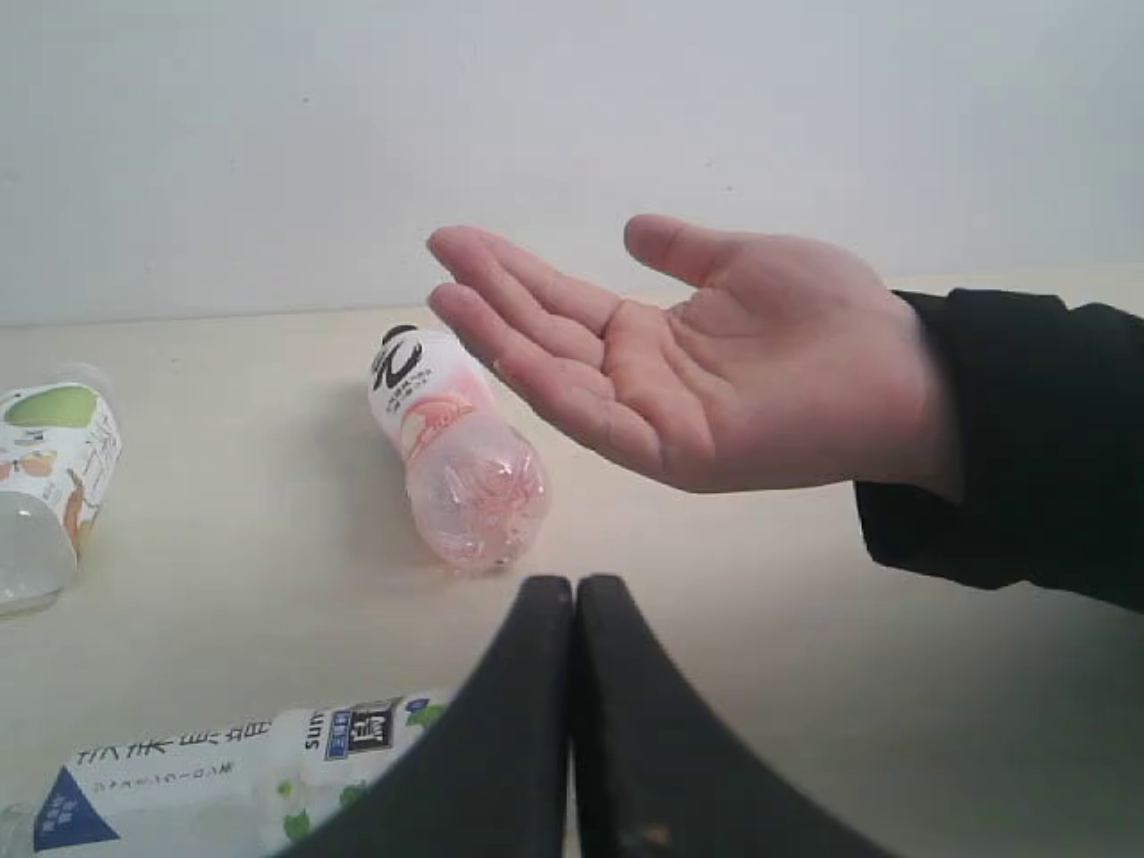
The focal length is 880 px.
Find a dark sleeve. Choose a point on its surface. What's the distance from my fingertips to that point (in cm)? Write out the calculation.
Where the fingertips would meet: pixel (580, 641), depth ≈ 12.0 cm
Dark sleeve: pixel (1019, 438), depth ≈ 23.2 cm
Forward = object depth - fingertip depth = 23.2 - 12.0 = 11.2 cm
Right of the fingertips ≈ 11.6 cm
Down from the fingertips ≈ -2.2 cm
Total distance = sqrt(forward^2 + right^2 + down^2) = sqrt(11.2^2 + 11.6^2 + (-2.2)^2) = 16.3 cm
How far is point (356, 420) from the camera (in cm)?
56.7
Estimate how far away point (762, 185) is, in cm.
65.6
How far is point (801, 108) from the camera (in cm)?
62.4
